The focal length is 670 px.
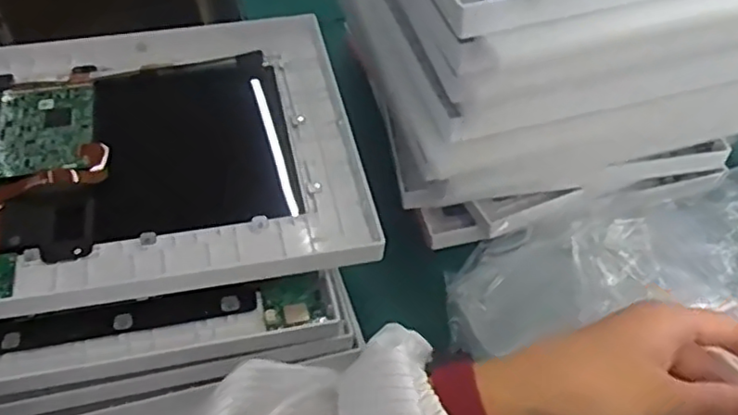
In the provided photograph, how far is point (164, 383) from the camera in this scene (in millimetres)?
432

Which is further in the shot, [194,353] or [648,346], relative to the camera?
[194,353]

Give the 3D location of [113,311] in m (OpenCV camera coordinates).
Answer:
(-0.166, 0.068, 0.425)

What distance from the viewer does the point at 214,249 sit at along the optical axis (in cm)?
43.2

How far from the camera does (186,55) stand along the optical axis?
0.559 meters

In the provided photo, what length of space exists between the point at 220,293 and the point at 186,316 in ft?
0.088

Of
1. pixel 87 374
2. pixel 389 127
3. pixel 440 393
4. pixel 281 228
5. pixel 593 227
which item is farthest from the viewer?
pixel 389 127

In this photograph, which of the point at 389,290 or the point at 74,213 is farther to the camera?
the point at 389,290

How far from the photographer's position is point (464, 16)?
0.340m

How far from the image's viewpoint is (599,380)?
0.305 meters

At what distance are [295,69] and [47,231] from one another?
0.789 ft

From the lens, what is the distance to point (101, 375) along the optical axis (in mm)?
409

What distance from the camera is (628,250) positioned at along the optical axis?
50.9 centimetres

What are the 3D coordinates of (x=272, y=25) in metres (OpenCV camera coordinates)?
(-0.083, -0.155, 0.569)

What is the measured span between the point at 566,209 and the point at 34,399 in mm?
403

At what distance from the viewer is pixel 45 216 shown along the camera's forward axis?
444mm

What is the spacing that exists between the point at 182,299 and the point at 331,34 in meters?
0.371

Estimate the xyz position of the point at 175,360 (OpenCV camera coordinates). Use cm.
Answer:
(-12.3, 9.8, 41.8)

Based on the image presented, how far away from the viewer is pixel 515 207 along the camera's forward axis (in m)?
0.542

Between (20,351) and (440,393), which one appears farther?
(20,351)

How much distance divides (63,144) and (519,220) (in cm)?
35.0

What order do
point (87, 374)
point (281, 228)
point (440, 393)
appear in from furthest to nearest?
point (281, 228)
point (87, 374)
point (440, 393)

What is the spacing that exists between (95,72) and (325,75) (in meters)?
0.188
